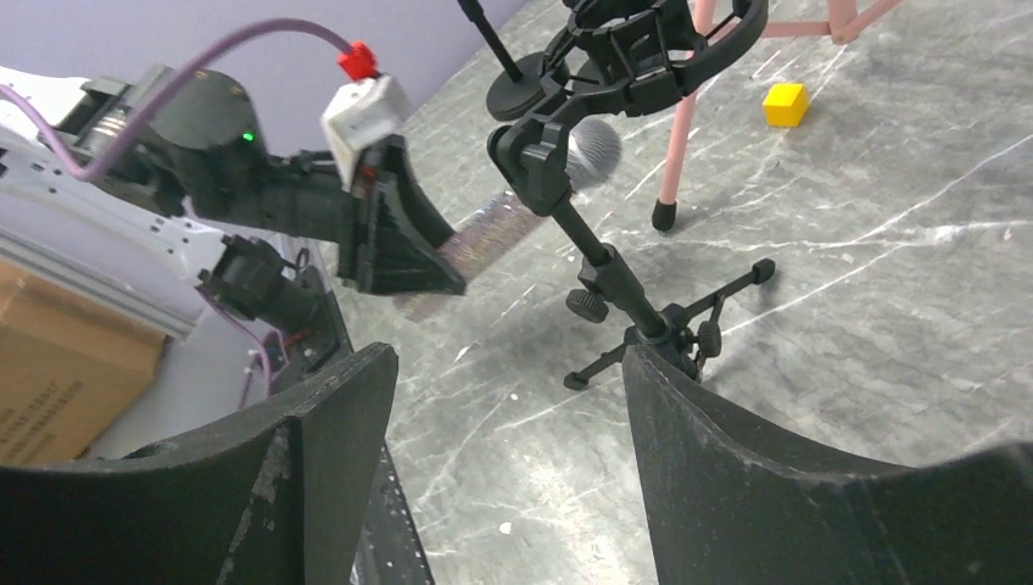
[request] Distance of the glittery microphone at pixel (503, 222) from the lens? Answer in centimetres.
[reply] Close to 41.0 centimetres.
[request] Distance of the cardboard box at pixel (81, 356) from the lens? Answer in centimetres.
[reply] Close to 80.6 centimetres.
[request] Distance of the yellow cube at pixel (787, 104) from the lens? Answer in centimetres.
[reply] Close to 43.2 centimetres.
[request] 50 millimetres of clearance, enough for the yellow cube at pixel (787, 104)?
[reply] yes
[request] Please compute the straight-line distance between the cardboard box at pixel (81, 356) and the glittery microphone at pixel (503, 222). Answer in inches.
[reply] Just about 31.2 inches.
